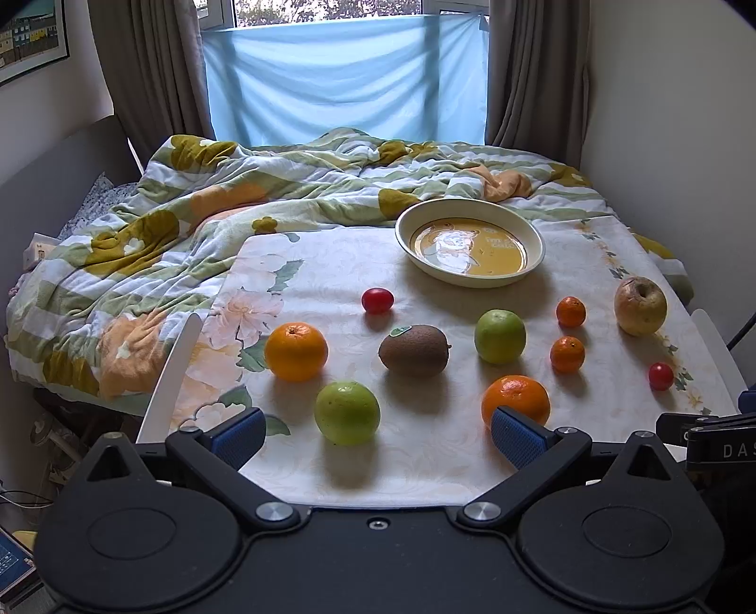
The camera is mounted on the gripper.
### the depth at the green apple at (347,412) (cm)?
25.4 cm

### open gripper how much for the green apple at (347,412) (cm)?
5.0 cm

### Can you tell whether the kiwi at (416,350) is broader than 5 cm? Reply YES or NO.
YES

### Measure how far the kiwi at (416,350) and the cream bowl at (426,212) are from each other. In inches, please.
10.5 in

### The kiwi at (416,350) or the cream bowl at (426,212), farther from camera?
the cream bowl

